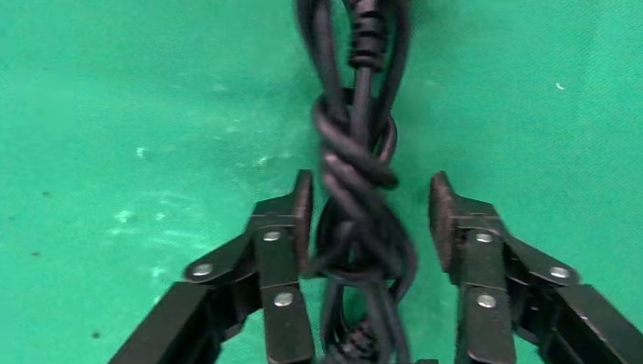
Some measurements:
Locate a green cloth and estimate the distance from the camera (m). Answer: x=93, y=91, 0.18 meters
